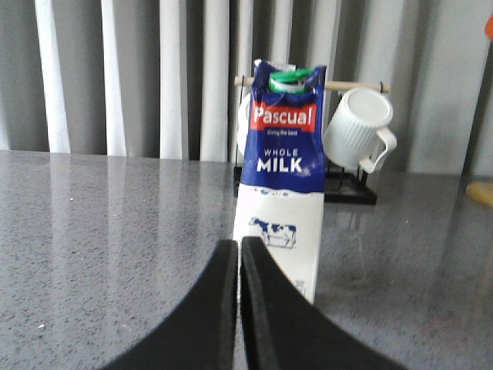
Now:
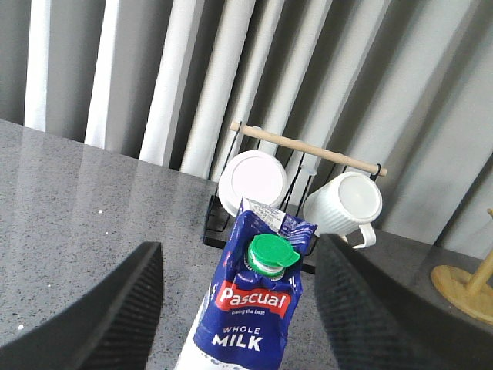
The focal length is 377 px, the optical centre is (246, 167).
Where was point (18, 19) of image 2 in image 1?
[29, 56]
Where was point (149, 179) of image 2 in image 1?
[173, 167]
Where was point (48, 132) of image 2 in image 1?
[73, 152]
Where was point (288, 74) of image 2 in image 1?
[276, 39]
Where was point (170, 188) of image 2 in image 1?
[194, 170]
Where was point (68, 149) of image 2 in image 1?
[94, 159]
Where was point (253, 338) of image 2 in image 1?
[293, 160]
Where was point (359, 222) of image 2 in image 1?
[375, 127]
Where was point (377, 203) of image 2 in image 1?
[387, 109]
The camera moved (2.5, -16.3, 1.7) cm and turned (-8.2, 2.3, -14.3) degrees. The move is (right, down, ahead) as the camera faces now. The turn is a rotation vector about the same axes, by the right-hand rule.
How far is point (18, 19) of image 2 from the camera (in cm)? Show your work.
Match in image 1: (29, 56)
Lens distortion: small
Without the rotation = (29, 56) rotated by (8.2, -2.3, 14.3) degrees = (38, -67)
Shift in y = -67 - 19 = -86 px
Pixels from centre = -67 - 167 = -234 px
Depth = (focal length · move down - pixels from centre · move ahead) / shift = (377 · (-16.3) - (-234) · 1.7) / (-86) = (-6145.1 - (-397.8)) / (-86) = -5747.3 / (-86) = 66.8 cm
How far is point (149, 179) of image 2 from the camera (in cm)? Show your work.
Match in image 1: (173, 167)
Lens distortion: small
Without the rotation = (173, 167) rotated by (8.2, -2.3, 14.3) degrees = (165, 93)
Shift in y = 93 - 179 = -86 px
Pixels from centre = 93 - 167 = -74 px
Depth = (focal length · move down - pixels from centre · move ahead) / shift = (377 · (-16.3) - (-74) · 1.7) / (-86) = (-6145.1 - (-125.8)) / (-86) = -6019.3 / (-86) = 70.0 cm
